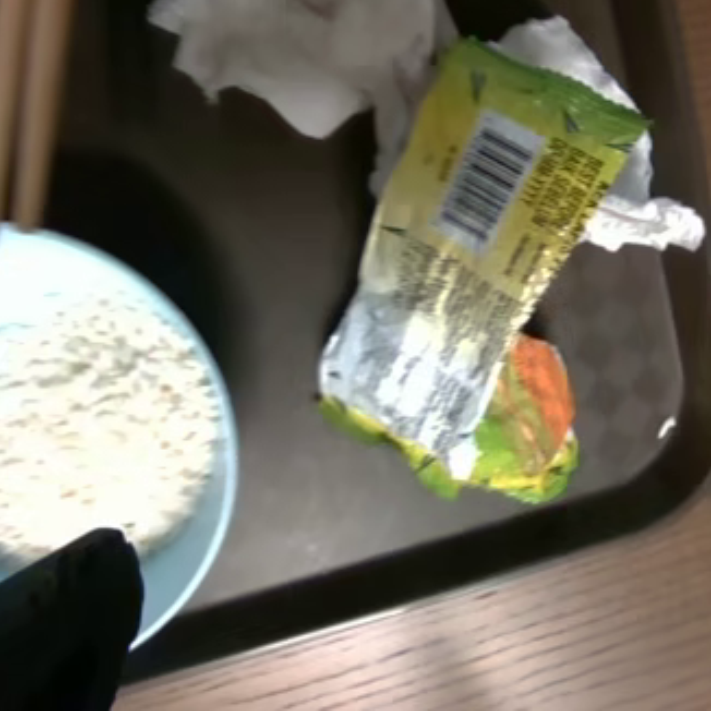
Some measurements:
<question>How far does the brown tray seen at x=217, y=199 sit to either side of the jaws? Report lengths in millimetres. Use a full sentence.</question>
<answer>Lining my fingers up with the brown tray takes a sideways move of 66 mm left.</answer>
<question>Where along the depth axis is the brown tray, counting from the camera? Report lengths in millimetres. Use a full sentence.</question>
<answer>Measured from the camera, the brown tray is 219 mm away.</answer>
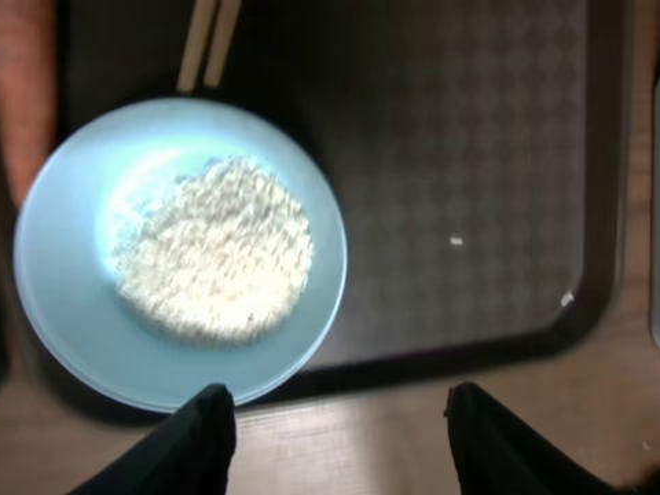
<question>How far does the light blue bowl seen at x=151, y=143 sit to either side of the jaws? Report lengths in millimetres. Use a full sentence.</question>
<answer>Lining my fingers up with the light blue bowl takes a sideways move of 76 mm left.</answer>
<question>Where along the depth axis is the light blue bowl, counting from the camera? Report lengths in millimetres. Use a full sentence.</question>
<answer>Measured from the camera, the light blue bowl is 184 mm away.</answer>
